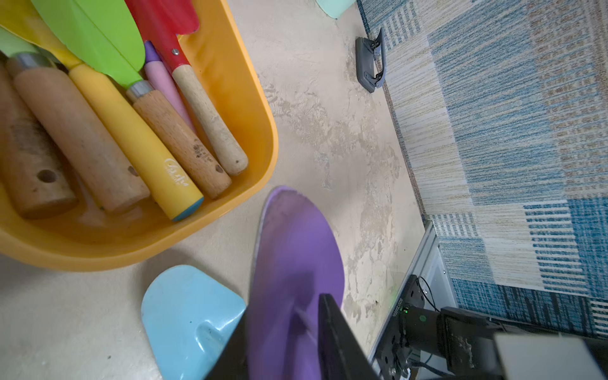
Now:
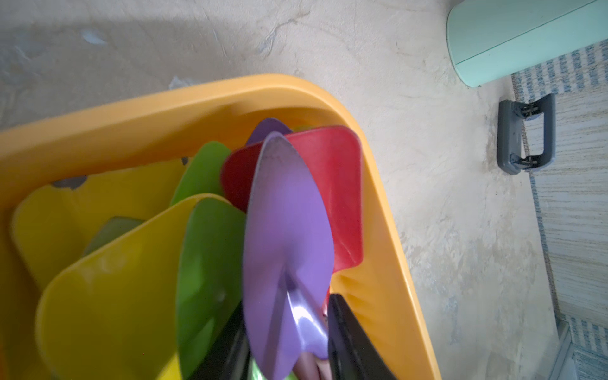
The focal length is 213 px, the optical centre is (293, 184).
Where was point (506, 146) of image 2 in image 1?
[361, 66]
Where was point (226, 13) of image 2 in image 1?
out of view
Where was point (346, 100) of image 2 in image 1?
out of view
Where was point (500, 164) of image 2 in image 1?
[359, 80]
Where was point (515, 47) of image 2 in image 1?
out of view
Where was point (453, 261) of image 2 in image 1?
[323, 128]
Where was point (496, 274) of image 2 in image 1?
[363, 156]
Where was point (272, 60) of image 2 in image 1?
out of view
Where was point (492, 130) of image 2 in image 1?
[351, 55]
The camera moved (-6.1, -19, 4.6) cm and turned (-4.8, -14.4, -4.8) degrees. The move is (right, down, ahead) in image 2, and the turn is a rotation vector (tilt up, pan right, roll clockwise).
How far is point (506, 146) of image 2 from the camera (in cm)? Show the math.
Match in image 1: (361, 66)
Lens distortion: small, but non-square pixels can throw off triangulation
Estimated depth: about 31.9 cm
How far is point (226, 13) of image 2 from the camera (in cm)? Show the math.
Match in image 1: out of view, so can't triangulate
Estimated depth: about 14.1 cm
